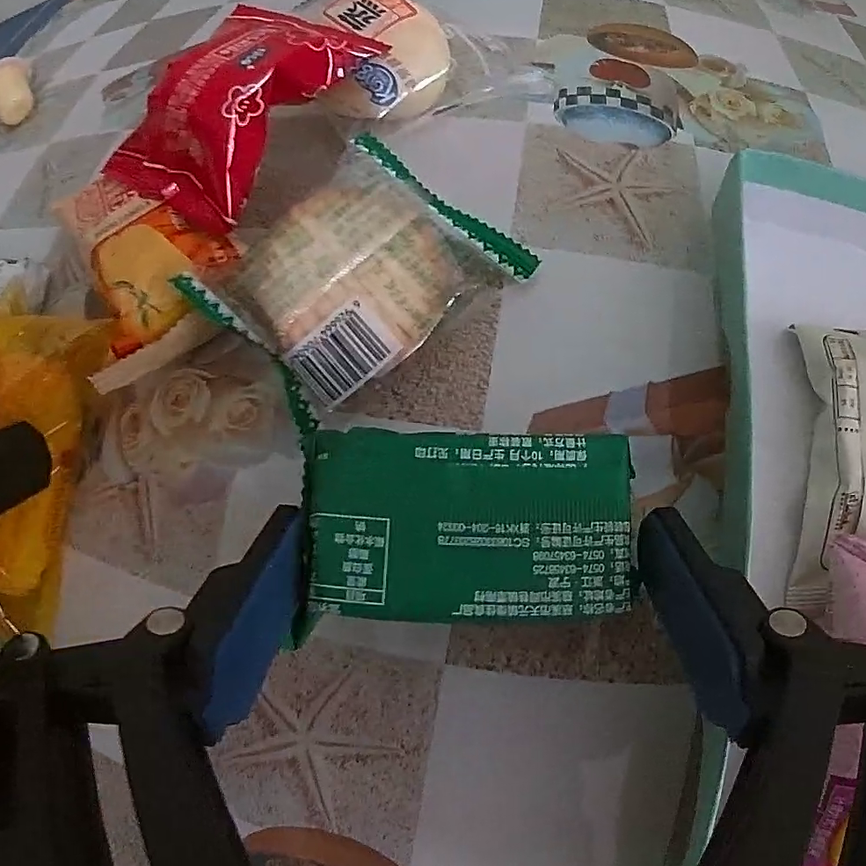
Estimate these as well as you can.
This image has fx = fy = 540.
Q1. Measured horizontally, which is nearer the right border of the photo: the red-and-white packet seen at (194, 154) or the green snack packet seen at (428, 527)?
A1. the green snack packet

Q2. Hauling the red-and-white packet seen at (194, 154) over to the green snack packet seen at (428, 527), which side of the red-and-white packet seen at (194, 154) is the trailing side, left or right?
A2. left

